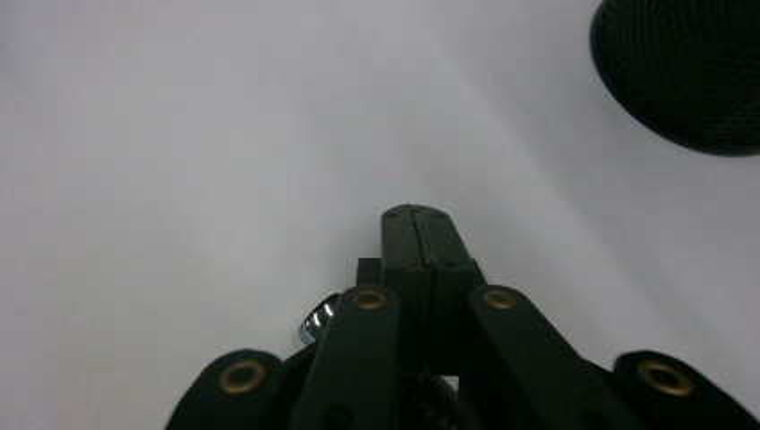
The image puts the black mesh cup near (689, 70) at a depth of 11.7 centimetres.
